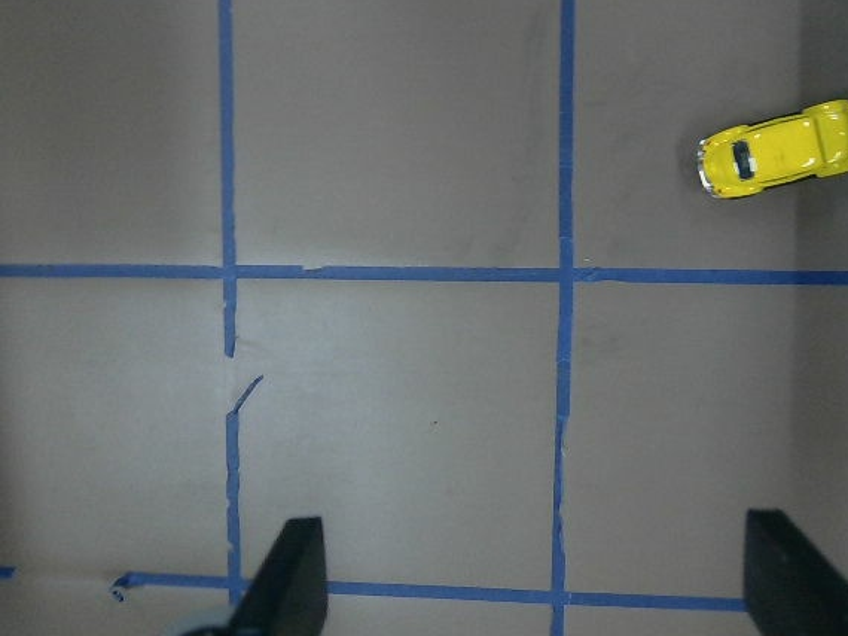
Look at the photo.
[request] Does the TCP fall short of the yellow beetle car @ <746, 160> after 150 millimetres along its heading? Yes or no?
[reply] Yes
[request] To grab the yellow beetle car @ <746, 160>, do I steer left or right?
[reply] Right
